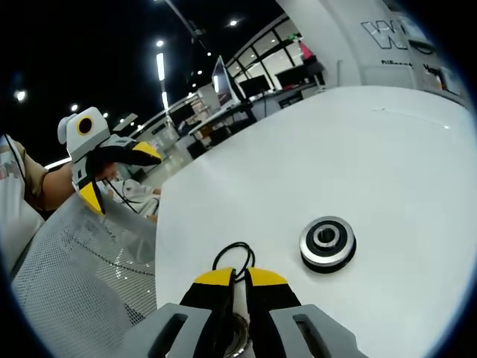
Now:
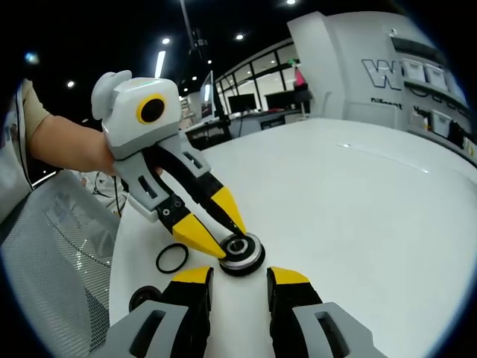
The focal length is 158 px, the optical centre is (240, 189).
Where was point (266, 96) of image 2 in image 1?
[277, 75]
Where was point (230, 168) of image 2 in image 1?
[270, 147]
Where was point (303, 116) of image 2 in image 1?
[320, 88]
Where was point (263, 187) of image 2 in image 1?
[317, 160]
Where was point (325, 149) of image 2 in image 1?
[361, 115]
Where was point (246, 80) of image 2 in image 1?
[252, 64]
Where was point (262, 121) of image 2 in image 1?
[280, 100]
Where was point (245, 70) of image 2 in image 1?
[248, 54]
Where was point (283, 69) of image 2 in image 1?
[286, 46]
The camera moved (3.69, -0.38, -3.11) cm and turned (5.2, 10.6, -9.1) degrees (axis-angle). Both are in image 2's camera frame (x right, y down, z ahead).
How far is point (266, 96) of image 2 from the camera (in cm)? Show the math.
Same point in image 1: (277, 75)
Lens distortion: too large to triangulate
Depth by eye ~ 290.8 cm
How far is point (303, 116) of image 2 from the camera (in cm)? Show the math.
Same point in image 1: (320, 88)
Lens distortion: too large to triangulate
Depth by eye ~ 205.3 cm
